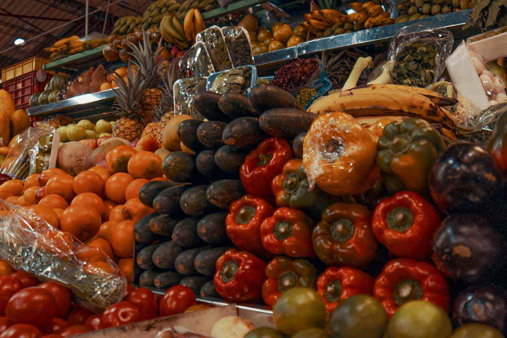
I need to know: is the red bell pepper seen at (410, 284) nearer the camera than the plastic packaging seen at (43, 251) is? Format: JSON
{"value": true}
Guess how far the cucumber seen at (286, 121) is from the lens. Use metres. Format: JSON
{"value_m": 0.845}
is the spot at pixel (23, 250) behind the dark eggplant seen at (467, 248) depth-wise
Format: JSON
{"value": true}
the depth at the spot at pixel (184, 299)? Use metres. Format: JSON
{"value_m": 0.850}
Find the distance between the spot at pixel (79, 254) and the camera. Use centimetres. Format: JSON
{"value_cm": 101.9}
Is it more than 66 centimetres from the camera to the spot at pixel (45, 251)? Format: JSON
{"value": true}
